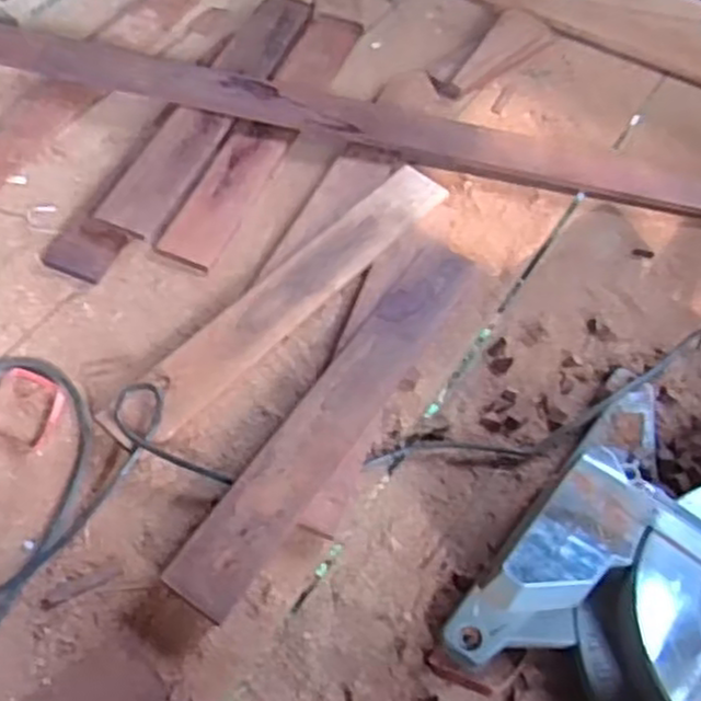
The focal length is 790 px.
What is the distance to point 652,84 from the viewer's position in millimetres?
1129

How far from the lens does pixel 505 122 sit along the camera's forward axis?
103.9 centimetres

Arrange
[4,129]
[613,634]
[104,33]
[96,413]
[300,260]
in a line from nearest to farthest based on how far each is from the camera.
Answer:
[613,634] → [96,413] → [300,260] → [4,129] → [104,33]

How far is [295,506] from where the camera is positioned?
688mm

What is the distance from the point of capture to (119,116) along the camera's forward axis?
984mm

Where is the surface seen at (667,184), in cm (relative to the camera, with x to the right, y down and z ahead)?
(38.6, -20.2, 97.3)

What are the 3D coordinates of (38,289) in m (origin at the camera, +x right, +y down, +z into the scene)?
(-0.332, -0.065, 0.831)

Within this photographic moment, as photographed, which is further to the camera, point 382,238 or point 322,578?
point 382,238

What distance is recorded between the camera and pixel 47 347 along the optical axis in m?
0.794

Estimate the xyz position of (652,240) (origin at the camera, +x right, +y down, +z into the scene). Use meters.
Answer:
(0.361, -0.132, 0.955)

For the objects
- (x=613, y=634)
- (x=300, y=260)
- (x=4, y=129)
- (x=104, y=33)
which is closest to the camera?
(x=613, y=634)

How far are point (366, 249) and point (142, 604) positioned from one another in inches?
16.78

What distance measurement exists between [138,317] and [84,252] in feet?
0.355

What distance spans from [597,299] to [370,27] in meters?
0.538

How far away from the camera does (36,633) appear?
63.9cm

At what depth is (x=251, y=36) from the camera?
1.041 meters

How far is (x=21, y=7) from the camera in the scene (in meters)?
1.085

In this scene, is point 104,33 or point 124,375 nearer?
point 124,375

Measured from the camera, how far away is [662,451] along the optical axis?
2.473 feet

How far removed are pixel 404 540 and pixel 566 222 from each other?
45.1cm

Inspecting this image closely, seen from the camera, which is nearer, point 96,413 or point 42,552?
point 42,552

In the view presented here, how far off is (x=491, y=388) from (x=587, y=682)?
28.2 centimetres

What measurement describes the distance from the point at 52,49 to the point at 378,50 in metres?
0.429
